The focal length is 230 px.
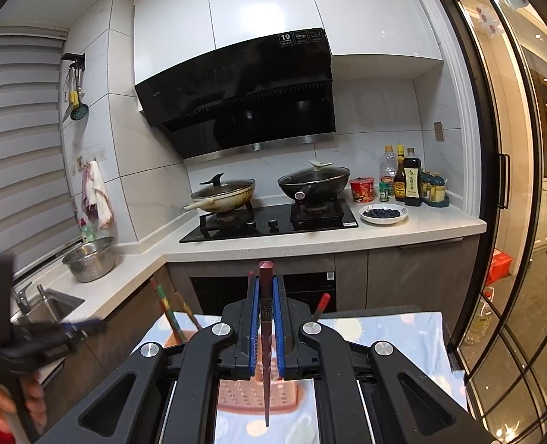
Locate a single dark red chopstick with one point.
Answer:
[266, 349]

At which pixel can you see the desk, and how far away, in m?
[389, 334], 0.391 m

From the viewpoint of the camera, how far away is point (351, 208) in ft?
3.377

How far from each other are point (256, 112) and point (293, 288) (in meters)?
0.839

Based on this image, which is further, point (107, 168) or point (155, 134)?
point (155, 134)

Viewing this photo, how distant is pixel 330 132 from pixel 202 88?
0.666 metres

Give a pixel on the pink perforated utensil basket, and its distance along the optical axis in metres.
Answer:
[228,396], 0.272 metres

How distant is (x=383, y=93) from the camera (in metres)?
1.049

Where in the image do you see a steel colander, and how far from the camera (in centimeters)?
(90, 260), 68.3 centimeters

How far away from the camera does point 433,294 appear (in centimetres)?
75.3

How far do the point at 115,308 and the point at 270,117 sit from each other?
1.067m

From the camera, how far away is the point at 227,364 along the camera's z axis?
0.065 metres

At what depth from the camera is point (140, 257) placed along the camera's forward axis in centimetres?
88.2

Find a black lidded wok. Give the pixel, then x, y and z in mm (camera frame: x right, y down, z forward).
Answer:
(314, 183), at (158, -145, 868)

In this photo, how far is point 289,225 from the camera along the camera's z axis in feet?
3.118

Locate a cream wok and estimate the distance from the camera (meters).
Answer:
(225, 197), 0.989 meters

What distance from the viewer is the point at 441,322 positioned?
374 millimetres

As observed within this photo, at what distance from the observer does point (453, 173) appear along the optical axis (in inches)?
32.16

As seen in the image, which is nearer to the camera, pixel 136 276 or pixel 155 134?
pixel 136 276

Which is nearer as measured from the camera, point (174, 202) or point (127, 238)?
point (127, 238)

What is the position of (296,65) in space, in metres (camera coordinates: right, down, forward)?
(0.096, -0.626, 0.769)

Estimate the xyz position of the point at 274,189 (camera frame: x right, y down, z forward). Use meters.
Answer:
(0.006, -0.190, 1.332)

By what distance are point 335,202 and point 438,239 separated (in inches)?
18.20
